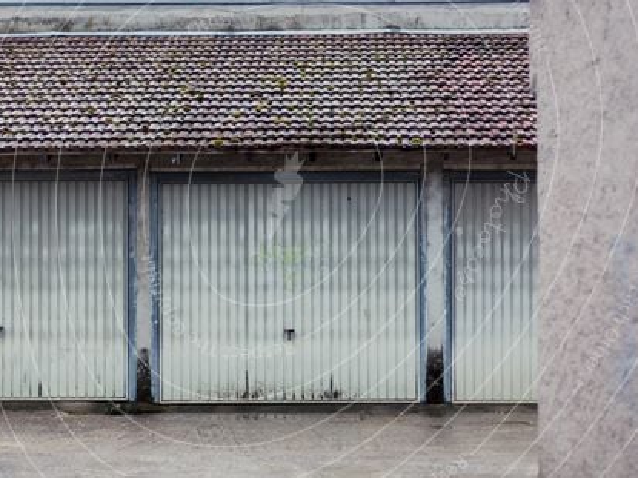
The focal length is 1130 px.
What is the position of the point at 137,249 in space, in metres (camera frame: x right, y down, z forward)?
(-1.87, 0.11, 11.60)

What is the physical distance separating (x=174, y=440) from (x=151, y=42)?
17.8 feet

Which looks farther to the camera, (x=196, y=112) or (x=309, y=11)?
(x=309, y=11)

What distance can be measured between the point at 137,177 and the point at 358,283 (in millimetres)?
2526

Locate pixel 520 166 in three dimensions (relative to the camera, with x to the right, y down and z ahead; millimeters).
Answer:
(2022, -726, 11442)

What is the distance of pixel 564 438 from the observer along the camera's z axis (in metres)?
5.34

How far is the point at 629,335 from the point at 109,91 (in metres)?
8.12

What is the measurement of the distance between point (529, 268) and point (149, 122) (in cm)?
415

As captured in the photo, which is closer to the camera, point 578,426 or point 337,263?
point 578,426

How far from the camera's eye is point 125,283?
11655mm

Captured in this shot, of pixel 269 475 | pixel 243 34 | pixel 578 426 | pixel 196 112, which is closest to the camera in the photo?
pixel 578 426

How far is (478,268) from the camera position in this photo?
11712 mm

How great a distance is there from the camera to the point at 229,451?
9.17 meters

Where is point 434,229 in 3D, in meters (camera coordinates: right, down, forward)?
(1.18, -0.09, 11.63)

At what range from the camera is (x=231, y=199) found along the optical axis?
38.1 feet

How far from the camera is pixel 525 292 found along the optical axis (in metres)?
11.8

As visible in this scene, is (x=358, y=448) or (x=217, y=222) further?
(x=217, y=222)

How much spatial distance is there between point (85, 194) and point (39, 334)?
5.04ft

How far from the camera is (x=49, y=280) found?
459 inches

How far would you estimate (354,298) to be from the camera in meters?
11.7

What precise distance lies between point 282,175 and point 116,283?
2051 mm

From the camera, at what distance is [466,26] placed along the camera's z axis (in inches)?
546

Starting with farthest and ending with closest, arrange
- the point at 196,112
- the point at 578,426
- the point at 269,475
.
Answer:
the point at 196,112 → the point at 269,475 → the point at 578,426
